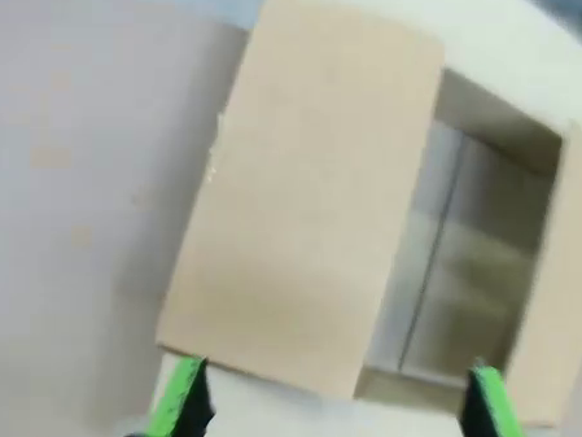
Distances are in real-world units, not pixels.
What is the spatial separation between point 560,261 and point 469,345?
162 millimetres

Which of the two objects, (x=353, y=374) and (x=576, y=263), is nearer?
(x=353, y=374)

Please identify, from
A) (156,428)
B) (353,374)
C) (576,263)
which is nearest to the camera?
(156,428)

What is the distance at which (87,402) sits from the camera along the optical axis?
0.358 metres

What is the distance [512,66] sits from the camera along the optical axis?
35.0cm

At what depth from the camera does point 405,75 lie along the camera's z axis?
0.939 ft

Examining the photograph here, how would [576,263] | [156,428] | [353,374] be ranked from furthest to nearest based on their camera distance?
[576,263]
[353,374]
[156,428]

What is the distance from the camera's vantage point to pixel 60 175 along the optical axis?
0.357 m

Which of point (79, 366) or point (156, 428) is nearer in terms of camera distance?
point (156, 428)

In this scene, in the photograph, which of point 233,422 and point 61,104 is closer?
point 233,422

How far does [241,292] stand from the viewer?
0.908 ft

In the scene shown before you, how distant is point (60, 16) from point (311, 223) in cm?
29.4

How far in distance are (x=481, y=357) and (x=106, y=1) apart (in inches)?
19.60

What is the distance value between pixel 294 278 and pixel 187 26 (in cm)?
24.9

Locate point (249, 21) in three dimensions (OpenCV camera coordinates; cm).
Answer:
(-11.4, -54.1, 121.5)

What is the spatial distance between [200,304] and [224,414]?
7.5 cm

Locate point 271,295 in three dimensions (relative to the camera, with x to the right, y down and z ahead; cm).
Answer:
(-1.2, 4.5, 27.7)

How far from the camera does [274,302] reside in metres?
0.276

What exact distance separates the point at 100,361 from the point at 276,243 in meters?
0.203

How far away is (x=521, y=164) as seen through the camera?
459 mm

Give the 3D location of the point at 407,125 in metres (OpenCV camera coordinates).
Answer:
(0.072, -0.059, 0.283)

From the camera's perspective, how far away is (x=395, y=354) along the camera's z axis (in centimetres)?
42.2

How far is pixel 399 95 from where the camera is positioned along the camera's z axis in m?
0.285
